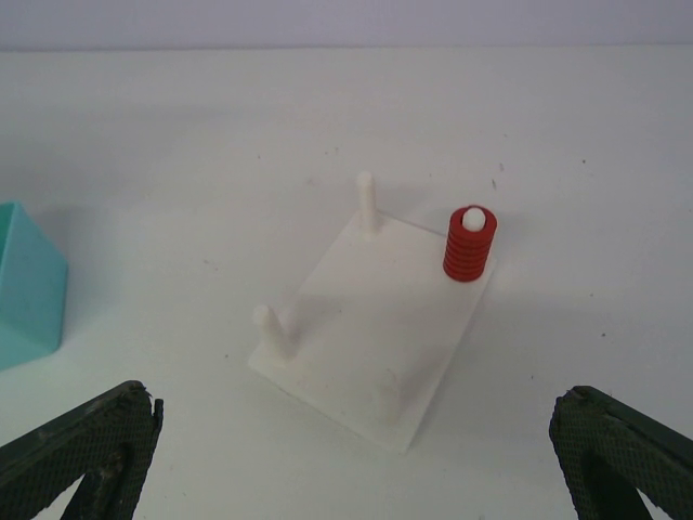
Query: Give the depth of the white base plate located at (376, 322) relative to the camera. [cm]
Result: ~30.7 centimetres
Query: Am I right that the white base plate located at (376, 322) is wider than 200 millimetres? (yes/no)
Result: no
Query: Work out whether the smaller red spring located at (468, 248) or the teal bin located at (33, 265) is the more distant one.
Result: the teal bin
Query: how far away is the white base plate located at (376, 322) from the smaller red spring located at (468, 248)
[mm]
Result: ~83 millimetres
